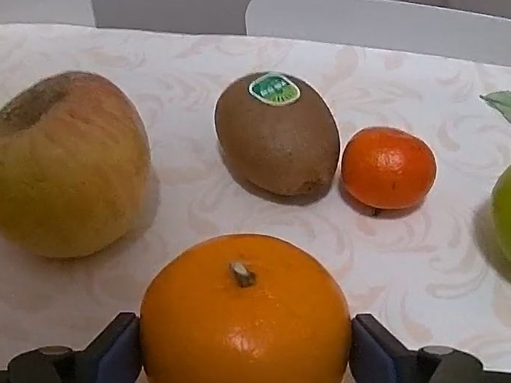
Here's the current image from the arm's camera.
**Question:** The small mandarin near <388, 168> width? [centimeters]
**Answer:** That'd be about 3.8 cm.

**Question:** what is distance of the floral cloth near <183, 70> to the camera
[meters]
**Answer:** Close to 0.307 m.

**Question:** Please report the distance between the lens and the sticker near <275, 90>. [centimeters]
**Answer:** Approximately 22.8 cm.

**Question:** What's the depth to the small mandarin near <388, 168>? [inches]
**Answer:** The depth is 8.2 in.

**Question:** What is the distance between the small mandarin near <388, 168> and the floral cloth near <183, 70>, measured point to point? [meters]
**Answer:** I'd say 0.146 m.

